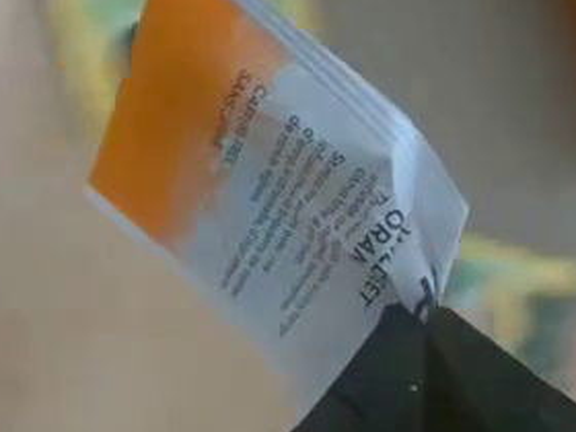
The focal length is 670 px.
What's the minimum gripper opening that fits around the orange-and-white tea packet at (260, 157)? Probably around 5.7 centimeters.
